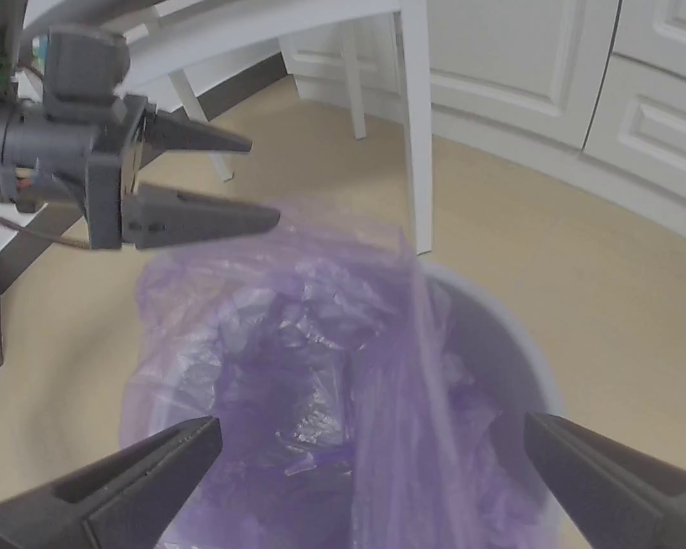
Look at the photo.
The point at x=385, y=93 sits 69.9cm from the camera.
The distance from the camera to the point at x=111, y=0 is 16.6cm.
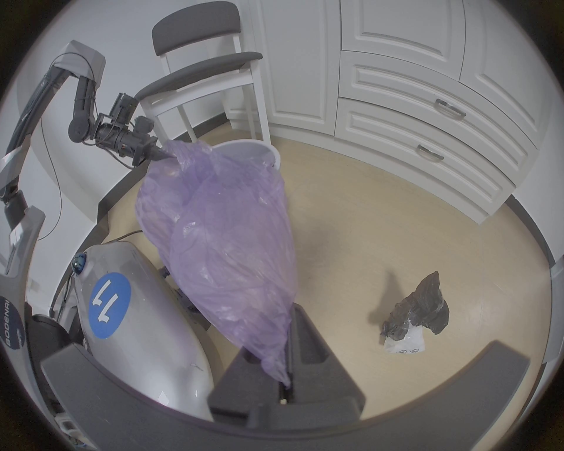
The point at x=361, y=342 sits 26.7cm from the camera.
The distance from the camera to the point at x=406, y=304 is 21.5cm.
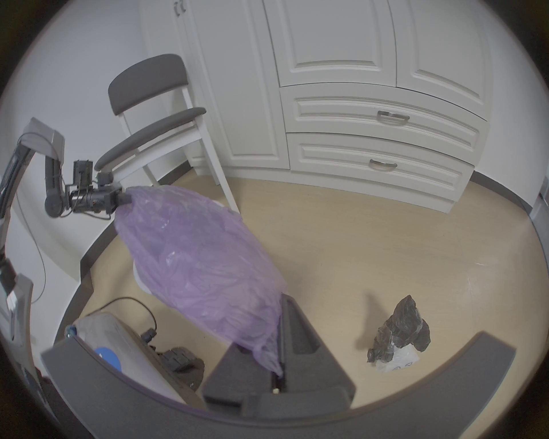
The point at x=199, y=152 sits 85.6cm from the camera.
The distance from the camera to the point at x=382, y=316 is 28.3cm.
